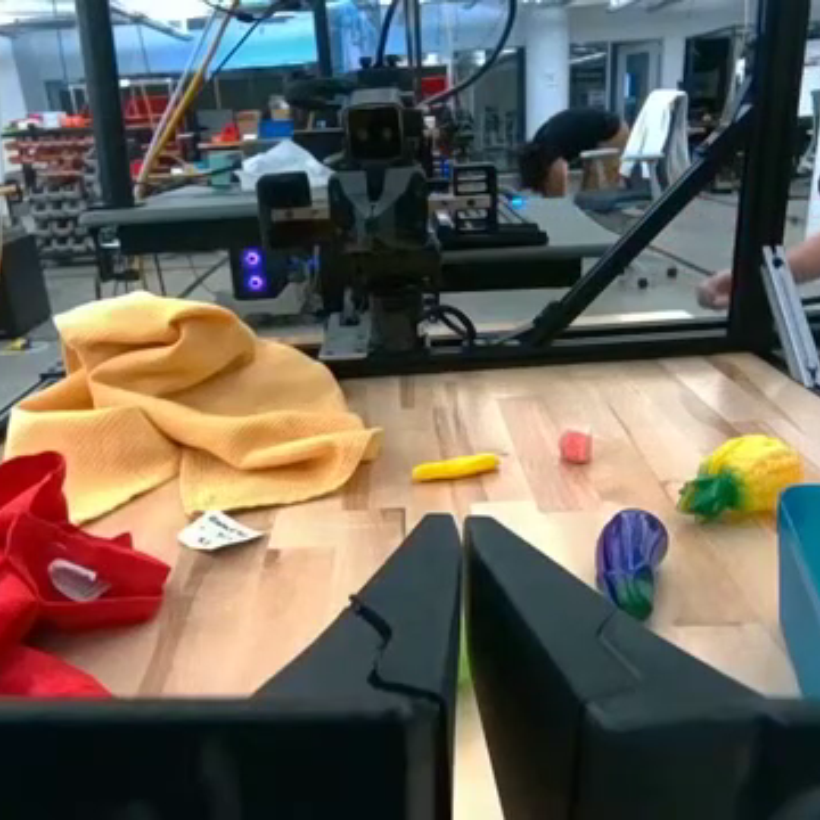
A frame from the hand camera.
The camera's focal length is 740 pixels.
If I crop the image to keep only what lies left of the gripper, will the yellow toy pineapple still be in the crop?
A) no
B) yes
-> A
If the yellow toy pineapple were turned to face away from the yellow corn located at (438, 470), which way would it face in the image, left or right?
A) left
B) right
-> B
